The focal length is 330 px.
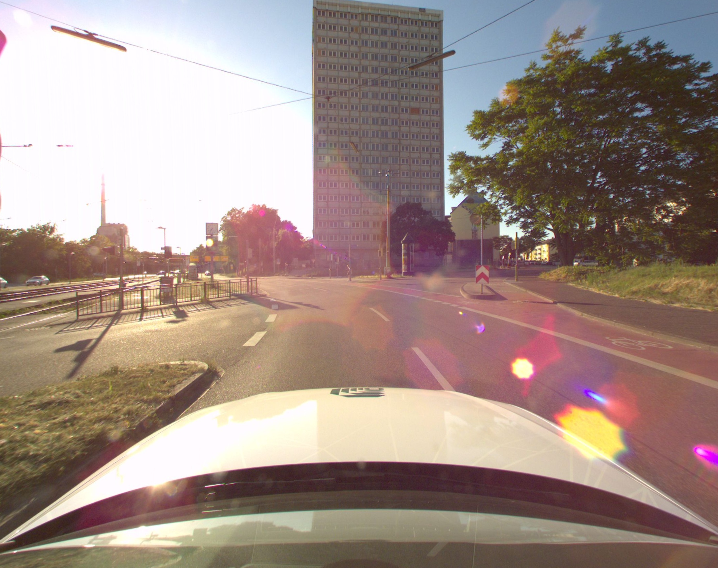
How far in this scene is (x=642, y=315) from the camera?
312 inches

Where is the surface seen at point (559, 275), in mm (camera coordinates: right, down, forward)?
(14809, -697, 24554)

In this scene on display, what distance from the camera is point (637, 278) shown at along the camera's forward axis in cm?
1327

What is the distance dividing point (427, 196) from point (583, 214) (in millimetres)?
49857

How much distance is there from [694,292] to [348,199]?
61.2 metres

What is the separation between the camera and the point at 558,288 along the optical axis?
1528cm

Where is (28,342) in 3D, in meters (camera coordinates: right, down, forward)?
(-7.73, 1.35, 7.58)

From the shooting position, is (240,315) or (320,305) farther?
(320,305)

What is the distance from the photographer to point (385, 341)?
21.7 ft

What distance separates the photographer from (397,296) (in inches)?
608

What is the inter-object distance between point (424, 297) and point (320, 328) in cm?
746

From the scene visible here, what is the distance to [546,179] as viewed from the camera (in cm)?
2002

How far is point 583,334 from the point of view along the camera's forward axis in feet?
22.3

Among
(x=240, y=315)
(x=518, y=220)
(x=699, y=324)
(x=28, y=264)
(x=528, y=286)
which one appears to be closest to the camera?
(x=699, y=324)

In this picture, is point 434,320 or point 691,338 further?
point 434,320

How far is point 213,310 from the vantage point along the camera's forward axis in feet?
40.8

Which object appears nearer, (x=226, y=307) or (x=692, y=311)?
(x=692, y=311)

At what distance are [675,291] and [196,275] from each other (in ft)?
196

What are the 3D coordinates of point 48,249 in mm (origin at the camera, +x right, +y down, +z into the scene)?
(-72149, -8000, 74000)

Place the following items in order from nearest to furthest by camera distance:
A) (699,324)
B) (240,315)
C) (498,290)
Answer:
(699,324), (240,315), (498,290)

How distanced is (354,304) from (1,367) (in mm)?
9506

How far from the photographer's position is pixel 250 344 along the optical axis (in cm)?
665

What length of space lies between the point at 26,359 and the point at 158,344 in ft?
7.05
